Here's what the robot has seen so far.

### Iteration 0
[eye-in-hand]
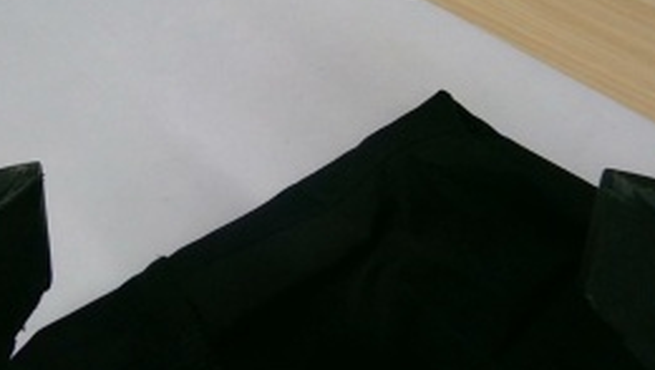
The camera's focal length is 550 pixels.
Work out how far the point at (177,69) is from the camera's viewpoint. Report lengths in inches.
Roughly 8in.

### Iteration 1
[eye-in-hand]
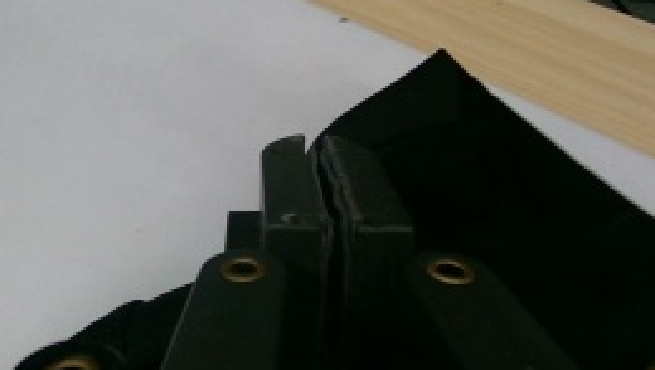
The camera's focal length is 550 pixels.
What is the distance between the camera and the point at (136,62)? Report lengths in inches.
Roughly 9in.
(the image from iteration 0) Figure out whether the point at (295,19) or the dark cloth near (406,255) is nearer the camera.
The dark cloth near (406,255).

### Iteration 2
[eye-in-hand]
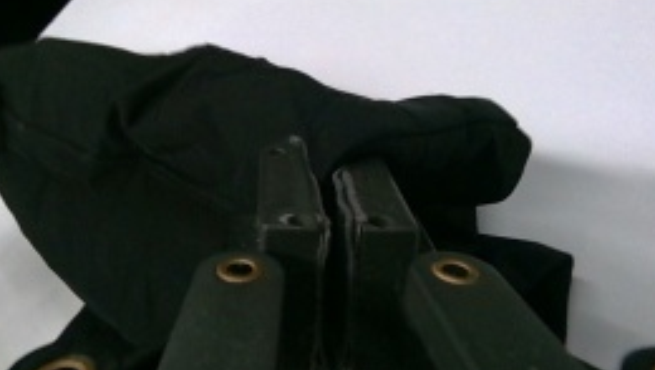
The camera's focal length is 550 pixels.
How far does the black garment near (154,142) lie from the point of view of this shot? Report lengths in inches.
Roughly 6in.
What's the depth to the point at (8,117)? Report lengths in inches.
Roughly 7in.
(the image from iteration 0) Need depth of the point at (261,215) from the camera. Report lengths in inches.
Roughly 7in.
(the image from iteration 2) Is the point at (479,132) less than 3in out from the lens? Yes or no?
No.
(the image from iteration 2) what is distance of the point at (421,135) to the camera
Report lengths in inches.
Roughly 5in.
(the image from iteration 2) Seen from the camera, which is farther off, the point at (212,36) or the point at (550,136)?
The point at (212,36).
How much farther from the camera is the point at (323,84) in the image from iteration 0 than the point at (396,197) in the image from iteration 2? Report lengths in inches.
4in.
